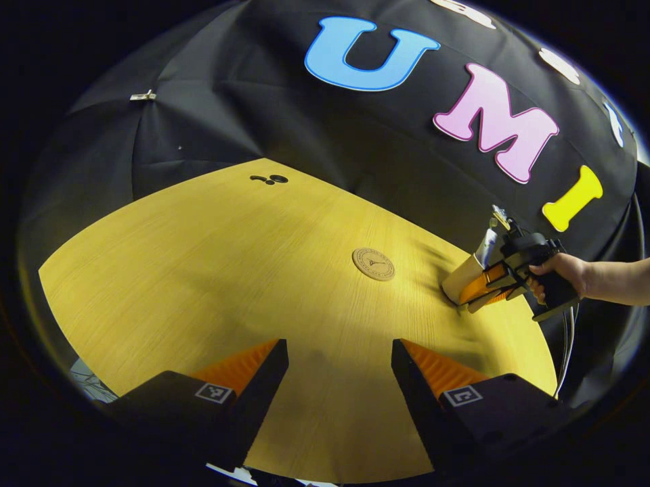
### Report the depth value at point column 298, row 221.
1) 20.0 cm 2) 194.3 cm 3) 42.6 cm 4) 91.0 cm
3

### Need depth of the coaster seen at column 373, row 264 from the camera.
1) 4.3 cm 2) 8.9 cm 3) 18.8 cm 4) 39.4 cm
4

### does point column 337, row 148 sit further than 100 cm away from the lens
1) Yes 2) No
2

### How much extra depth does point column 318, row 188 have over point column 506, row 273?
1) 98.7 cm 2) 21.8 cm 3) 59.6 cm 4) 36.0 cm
4

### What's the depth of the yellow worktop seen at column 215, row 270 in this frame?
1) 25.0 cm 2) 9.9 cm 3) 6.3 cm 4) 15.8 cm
1

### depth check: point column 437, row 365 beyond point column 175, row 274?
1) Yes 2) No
2

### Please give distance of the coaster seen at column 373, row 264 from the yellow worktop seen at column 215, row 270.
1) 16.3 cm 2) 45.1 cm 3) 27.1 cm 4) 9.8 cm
3

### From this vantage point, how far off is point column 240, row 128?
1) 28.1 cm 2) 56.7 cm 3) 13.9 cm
2

